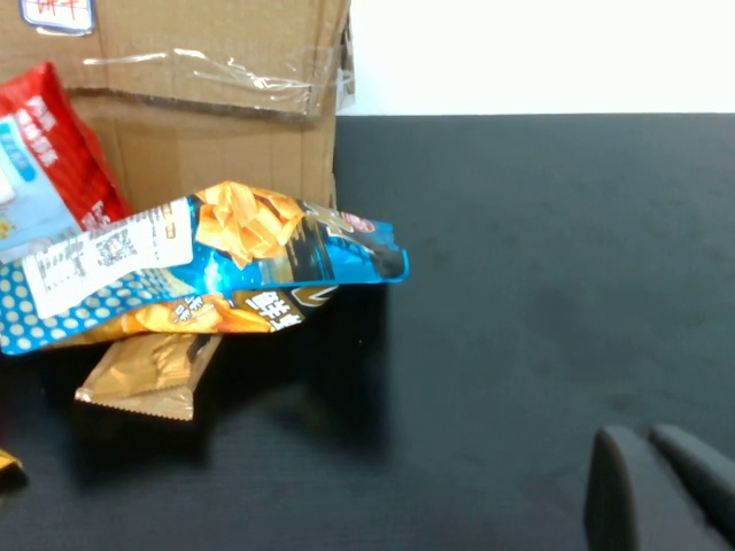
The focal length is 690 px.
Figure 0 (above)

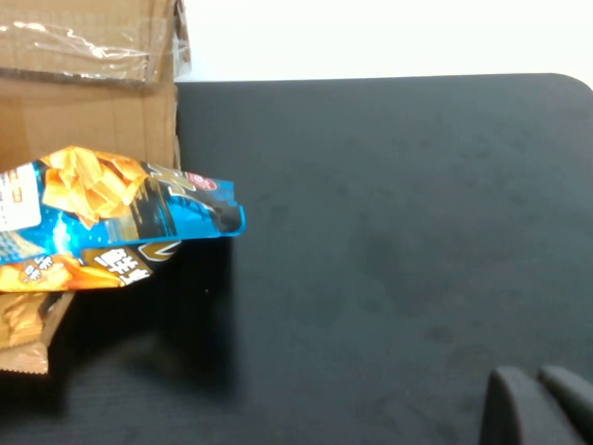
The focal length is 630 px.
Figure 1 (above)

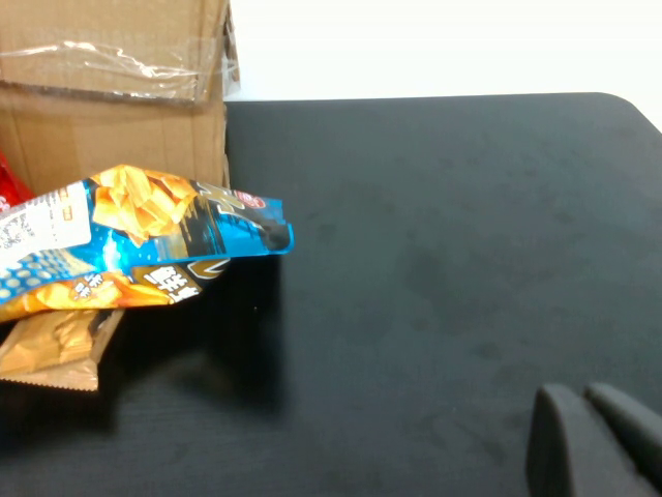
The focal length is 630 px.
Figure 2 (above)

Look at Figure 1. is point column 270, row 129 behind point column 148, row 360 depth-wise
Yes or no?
Yes
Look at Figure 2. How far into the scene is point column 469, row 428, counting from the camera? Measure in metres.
0.361 meters
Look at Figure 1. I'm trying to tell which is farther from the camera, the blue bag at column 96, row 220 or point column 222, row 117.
Point column 222, row 117
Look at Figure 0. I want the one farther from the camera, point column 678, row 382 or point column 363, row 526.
Point column 678, row 382
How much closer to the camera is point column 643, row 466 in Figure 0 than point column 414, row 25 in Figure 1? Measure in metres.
0.535 meters
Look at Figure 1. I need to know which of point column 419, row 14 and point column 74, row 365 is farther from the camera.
Point column 419, row 14
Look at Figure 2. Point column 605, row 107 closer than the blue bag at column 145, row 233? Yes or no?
No
